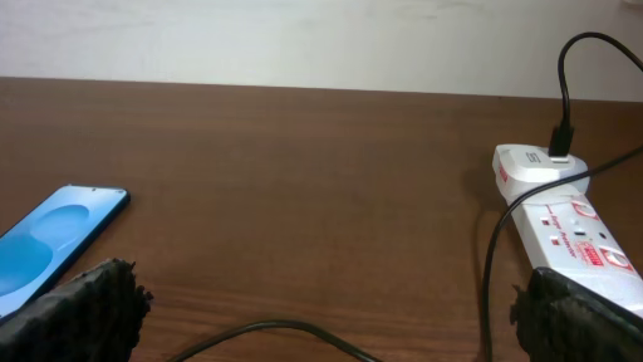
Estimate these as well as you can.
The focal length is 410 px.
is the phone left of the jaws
Yes.
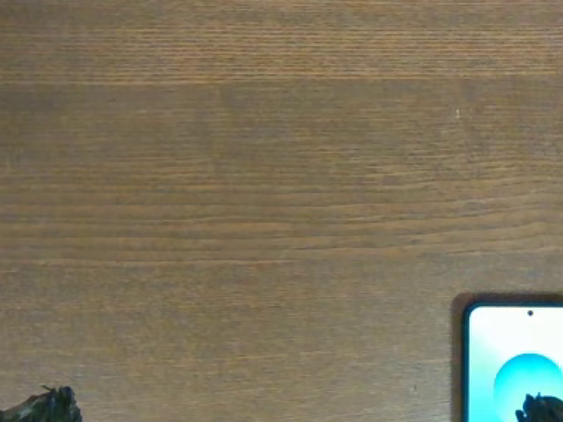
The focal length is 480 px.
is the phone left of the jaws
No.
